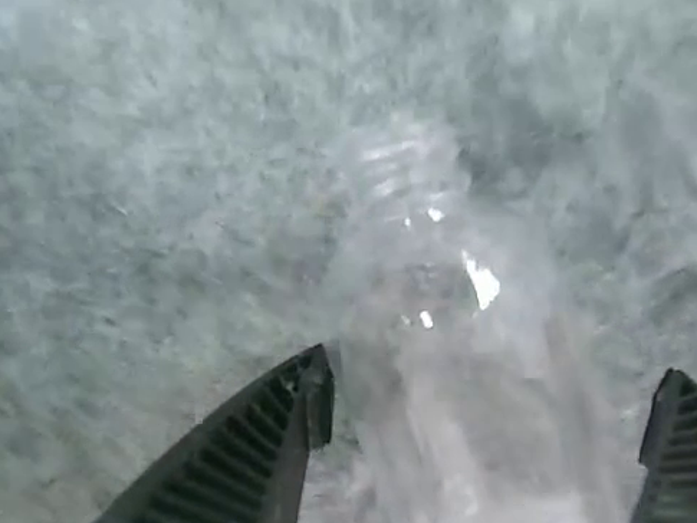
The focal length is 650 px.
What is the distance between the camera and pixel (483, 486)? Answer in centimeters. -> 15.3 centimeters.
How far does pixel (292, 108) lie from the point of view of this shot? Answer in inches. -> 5.1 inches.
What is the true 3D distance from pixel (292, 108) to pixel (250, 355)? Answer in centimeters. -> 5.3 centimeters.
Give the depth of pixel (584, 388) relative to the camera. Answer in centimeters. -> 14.7 centimeters.
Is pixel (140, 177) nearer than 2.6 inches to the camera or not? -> No.
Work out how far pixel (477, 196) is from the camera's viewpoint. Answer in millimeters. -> 135 millimeters.
